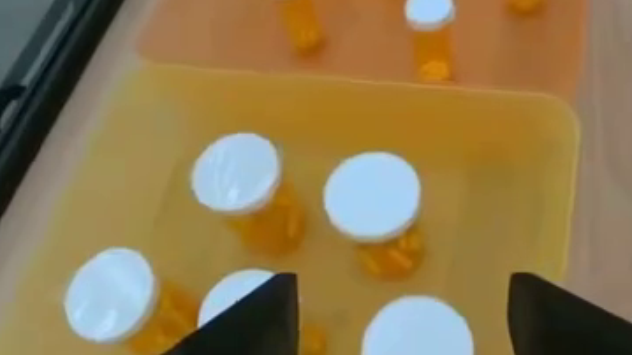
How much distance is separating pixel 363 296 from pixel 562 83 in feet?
0.58

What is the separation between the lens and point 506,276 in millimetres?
290

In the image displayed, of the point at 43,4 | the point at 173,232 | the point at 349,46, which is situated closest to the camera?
the point at 173,232

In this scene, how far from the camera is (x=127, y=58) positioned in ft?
1.44

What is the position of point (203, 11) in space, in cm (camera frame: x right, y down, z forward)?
(-8.0, -12.0, 42.3)

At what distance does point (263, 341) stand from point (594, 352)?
0.04 meters

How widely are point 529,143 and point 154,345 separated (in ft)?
0.73

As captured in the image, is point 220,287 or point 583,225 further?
point 583,225

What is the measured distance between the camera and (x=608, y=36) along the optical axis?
1.142 feet

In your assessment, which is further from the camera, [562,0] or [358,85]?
[562,0]

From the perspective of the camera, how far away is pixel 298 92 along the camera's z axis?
31.4 cm

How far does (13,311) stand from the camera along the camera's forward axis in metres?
0.28

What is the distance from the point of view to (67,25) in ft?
1.48

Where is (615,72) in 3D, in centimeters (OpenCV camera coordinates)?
(18.1, -6.3, 33.4)

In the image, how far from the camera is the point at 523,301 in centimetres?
9.5

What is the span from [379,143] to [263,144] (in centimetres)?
7.9

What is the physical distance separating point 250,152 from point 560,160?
153 mm

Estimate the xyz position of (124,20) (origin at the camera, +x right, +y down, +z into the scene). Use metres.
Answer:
(-0.149, -0.123, 0.463)

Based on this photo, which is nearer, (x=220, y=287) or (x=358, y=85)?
(x=220, y=287)

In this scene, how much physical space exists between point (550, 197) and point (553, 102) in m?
0.06

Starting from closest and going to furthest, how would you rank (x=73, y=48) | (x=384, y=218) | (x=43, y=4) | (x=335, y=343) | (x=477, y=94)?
1. (x=384, y=218)
2. (x=477, y=94)
3. (x=335, y=343)
4. (x=73, y=48)
5. (x=43, y=4)

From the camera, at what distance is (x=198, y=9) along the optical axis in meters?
0.41

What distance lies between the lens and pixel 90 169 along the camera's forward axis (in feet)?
1.06
